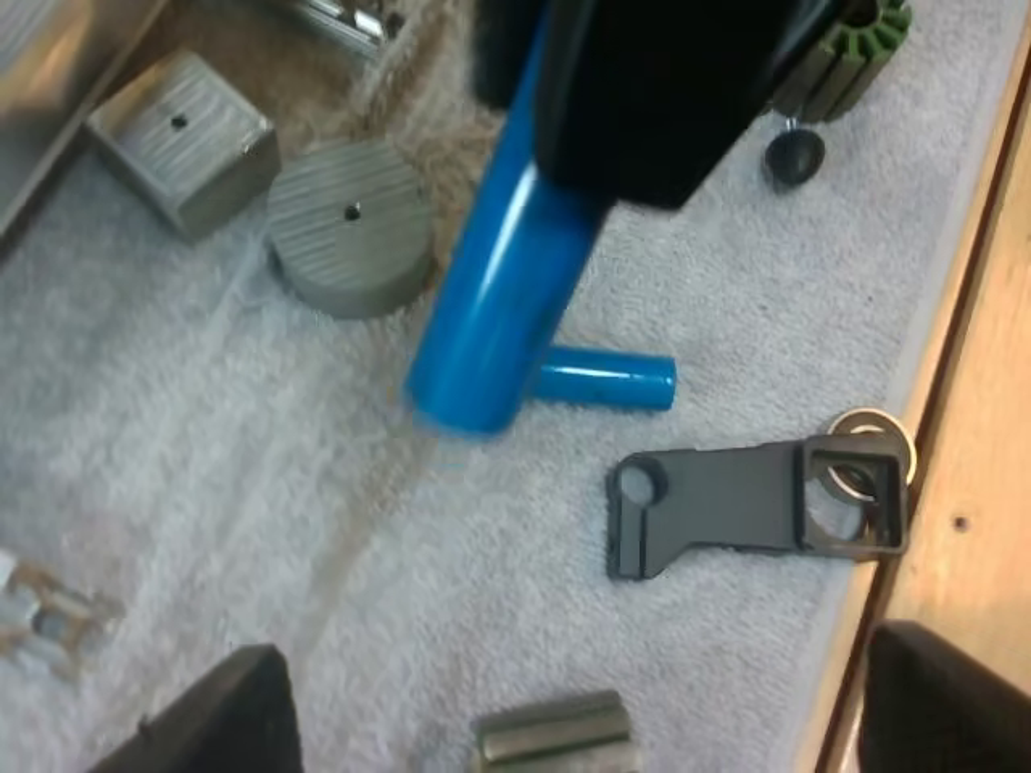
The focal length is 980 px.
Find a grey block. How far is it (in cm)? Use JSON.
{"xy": [182, 139], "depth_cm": 29.6}
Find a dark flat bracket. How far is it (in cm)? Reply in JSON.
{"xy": [753, 501], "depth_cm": 30.5}
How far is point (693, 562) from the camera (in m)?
0.312
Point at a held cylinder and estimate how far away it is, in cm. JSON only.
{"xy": [501, 274], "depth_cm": 13.4}
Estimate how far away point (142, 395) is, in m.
0.303
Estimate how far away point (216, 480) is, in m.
0.300
